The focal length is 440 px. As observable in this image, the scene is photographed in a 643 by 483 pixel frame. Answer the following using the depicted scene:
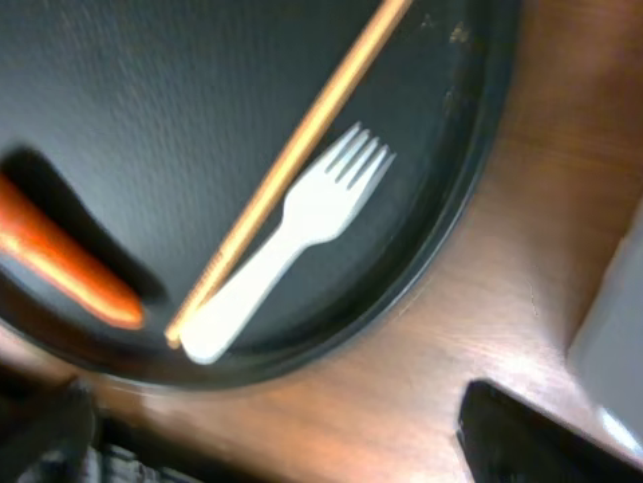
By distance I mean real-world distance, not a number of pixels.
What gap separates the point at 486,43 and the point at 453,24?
0.048 feet

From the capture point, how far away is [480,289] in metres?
0.212

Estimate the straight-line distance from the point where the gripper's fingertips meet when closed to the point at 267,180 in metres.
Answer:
0.132

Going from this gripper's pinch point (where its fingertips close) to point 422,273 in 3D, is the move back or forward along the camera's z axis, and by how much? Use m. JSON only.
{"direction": "forward", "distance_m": 0.109}

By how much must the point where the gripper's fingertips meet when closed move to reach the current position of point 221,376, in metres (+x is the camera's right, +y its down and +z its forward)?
(-0.049, 0.045, 0.159)

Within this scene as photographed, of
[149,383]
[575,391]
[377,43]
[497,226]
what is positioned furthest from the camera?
[149,383]

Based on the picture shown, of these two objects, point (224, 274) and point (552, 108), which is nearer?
point (552, 108)

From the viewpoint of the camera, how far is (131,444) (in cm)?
30.9

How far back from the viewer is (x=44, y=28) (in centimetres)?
20.1

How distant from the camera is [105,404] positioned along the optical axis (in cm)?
30.2

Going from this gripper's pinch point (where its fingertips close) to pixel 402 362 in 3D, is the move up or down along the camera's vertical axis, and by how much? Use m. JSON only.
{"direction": "down", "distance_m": 0.030}

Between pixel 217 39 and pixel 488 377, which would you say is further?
pixel 488 377

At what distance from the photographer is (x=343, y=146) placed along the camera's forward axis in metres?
0.195

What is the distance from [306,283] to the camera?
22.7 cm

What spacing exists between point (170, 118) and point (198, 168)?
27mm

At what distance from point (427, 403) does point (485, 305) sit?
6.7 cm

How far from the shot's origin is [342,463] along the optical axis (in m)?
0.273

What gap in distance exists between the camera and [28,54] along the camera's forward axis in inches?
8.17

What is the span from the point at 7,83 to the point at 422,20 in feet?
0.698

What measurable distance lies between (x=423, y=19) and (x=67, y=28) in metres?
0.166

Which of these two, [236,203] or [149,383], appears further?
[149,383]

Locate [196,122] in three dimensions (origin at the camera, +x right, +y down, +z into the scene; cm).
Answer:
(-6.1, -5.7, 20.5)

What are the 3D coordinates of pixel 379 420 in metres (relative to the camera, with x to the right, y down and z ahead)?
(0.033, 0.103, 0.254)

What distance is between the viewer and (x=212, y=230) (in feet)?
0.740

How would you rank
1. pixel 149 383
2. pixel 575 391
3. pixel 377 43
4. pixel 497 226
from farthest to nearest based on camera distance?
pixel 149 383 → pixel 575 391 → pixel 497 226 → pixel 377 43

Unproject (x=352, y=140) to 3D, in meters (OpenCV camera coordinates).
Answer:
(0.013, -0.044, 0.193)

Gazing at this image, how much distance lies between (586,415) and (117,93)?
28.1 cm
